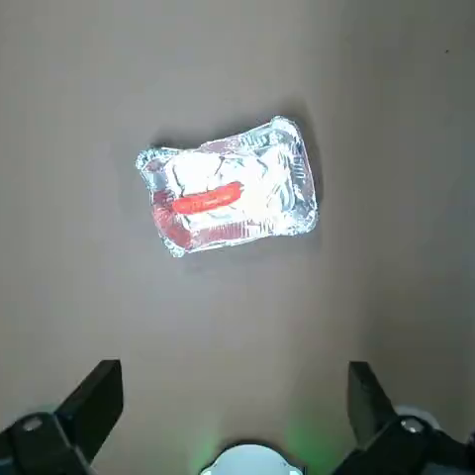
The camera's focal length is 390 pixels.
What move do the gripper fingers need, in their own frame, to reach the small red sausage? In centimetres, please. left by 8.9, then up by 5.7, then forward by 40.9
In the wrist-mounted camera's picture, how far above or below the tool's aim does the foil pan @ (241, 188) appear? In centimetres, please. up by 7.8
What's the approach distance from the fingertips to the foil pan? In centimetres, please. 40.9
